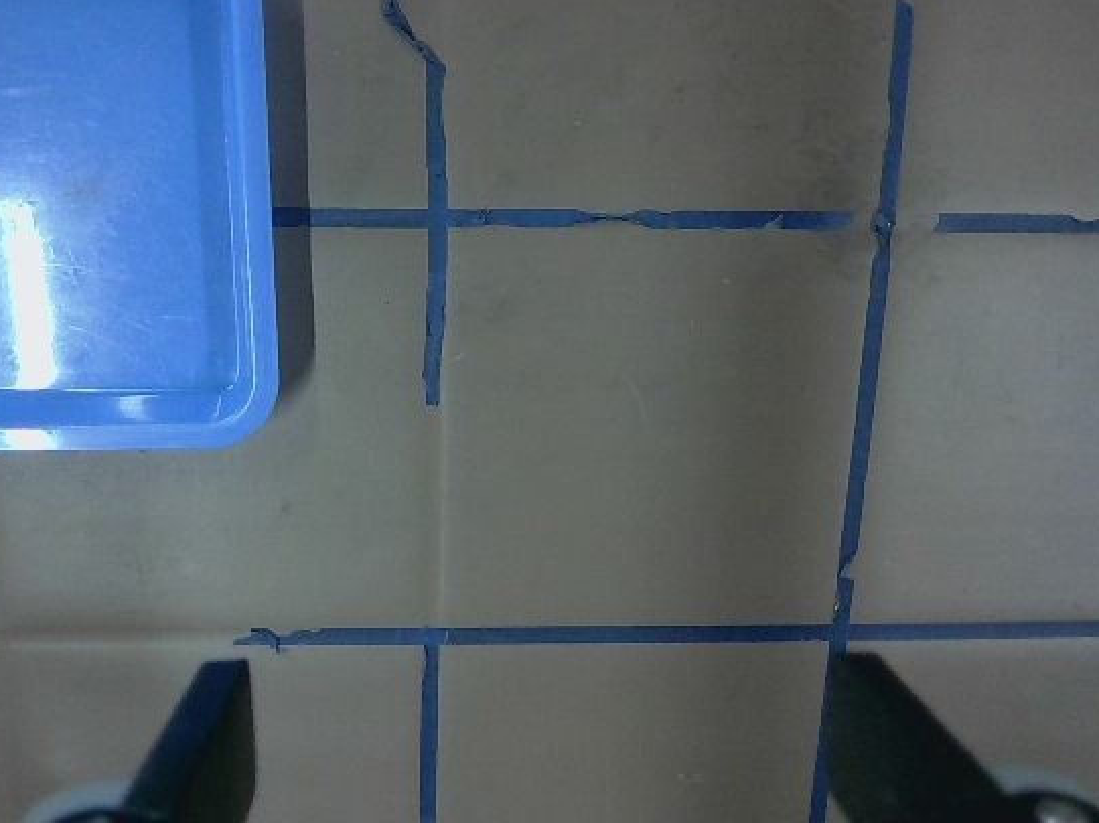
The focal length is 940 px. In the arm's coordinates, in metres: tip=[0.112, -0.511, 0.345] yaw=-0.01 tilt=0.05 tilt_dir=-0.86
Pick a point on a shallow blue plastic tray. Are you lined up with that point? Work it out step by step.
Shallow blue plastic tray: pixel (43, 195)
Going straight down, the gripper lands at: (465, 346)
Offset right in the picture ≈ -0.215 m
Offset up in the picture ≈ 0.085 m
Picture right, in the arm's axes = (cos(yaw), sin(yaw)) = (cos(-0.01), sin(-0.01)) = (1.000, -0.010)
Picture up, in the arm's axes = (-sin(yaw), cos(yaw)) = (0.010, 1.000)
Move = offset right × picture right + offset up × picture up = -0.215 × (1.000, -0.010) + 0.085 × (0.010, 1.000) = (-0.214, 0.087) m
Goal = tip + move = (0.112, -0.511) + (-0.214, 0.087) = (-0.102, -0.424) m
Distance to move = √((-0.214)² + 0.087²) = 0.231 m
Lined up (within 0.02 m)? 0.231 ≥ 0.02, so no
